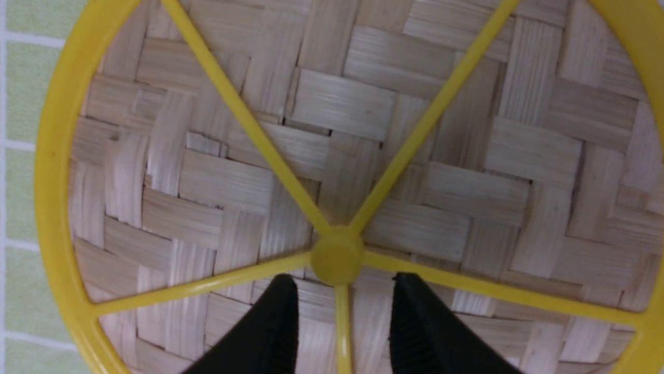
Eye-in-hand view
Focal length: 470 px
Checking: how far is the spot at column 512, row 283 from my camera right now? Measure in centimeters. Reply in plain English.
The spot at column 512, row 283 sits about 14.0 cm away.

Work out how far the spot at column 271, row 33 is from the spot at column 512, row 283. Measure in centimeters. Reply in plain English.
~10.3 cm

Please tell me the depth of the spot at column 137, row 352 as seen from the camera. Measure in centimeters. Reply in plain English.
16.3 cm or so.

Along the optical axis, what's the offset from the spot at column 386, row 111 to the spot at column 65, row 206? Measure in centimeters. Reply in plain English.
Looks like 2.5 cm.

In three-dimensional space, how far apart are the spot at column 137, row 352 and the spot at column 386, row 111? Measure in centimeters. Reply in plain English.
About 11.8 cm.

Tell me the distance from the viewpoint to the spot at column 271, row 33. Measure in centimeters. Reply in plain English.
It's about 13.7 cm away.

